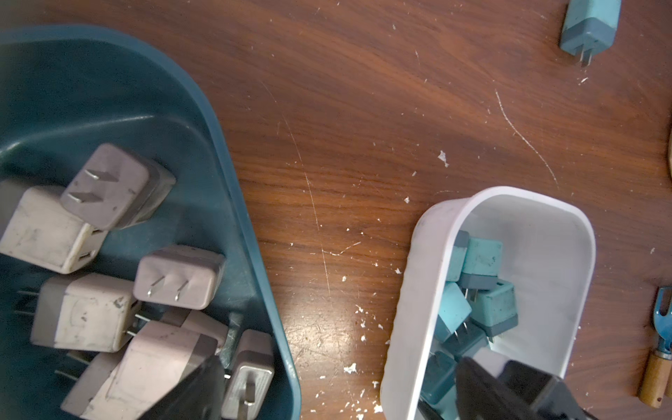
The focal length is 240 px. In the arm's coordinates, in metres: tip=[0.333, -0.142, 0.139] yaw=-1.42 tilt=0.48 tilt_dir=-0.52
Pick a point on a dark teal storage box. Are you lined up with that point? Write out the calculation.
Dark teal storage box: pixel (89, 88)
Spot straight below the gripper: (294, 264)
Offset right in the picture: about -0.117 m
Offset up in the picture: about 0.114 m
Picture right, in the arm's axes = (cos(yaw), sin(yaw)) = (cos(-1.42), sin(-1.42)) = (0.150, -0.989)
Picture up, in the arm's axes = (-sin(yaw), cos(yaw)) = (0.989, 0.150)
Move = offset right * picture right + offset up * picture up = -0.117 * (0.150, -0.989) + 0.114 * (0.989, 0.150) = (0.095, 0.133) m
Goal = tip + move = (0.333, -0.142) + (0.095, 0.133) = (0.428, -0.009) m
Length of the move = sqrt(0.095^2 + 0.133^2) = 0.163 m
Lined up (within 0.02 m)? 0.163 >= 0.02, so no
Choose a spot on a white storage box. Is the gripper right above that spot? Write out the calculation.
White storage box: pixel (542, 228)
Spot straight below the gripper: (294, 264)
Offset right in the picture: about 0.237 m
Offset up in the picture: about 0.026 m
Picture right, in the arm's axes = (cos(yaw), sin(yaw)) = (cos(-1.42), sin(-1.42)) = (0.150, -0.989)
Picture up, in the arm's axes = (-sin(yaw), cos(yaw)) = (0.989, 0.150)
Move = offset right * picture right + offset up * picture up = 0.237 * (0.150, -0.989) + 0.026 * (0.989, 0.150) = (0.061, -0.230) m
Goal = tip + move = (0.333, -0.142) + (0.061, -0.230) = (0.394, -0.372) m
Length of the move = sqrt(0.061^2 + (-0.230)^2) = 0.238 m
Lined up (within 0.02 m)? 0.238 >= 0.02, so no
